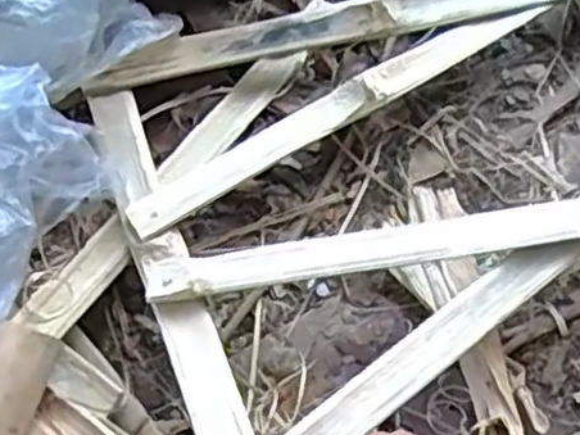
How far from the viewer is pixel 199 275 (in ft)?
1.602

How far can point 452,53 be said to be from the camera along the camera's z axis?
56.4 centimetres

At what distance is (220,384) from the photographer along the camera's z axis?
465mm

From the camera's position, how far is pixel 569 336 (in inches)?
19.44

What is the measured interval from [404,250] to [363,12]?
0.190 metres

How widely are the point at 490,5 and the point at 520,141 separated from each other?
9.8 cm

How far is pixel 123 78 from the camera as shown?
0.576 metres

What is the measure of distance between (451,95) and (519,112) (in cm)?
4.9

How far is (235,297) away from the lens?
21.37 inches

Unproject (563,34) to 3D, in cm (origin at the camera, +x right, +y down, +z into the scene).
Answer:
(20.0, -13.3, 60.5)

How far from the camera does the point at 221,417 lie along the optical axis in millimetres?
454

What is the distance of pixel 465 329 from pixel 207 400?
0.147 metres

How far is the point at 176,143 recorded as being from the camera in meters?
0.580

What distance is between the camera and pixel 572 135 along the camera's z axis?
570 mm

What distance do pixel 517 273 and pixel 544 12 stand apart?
0.742 ft

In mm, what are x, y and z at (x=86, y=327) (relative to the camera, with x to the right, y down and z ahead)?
(-129, 71, 538)

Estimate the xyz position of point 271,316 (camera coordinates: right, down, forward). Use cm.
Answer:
(-1.2, 6.4, 53.7)

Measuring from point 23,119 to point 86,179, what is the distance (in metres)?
0.054
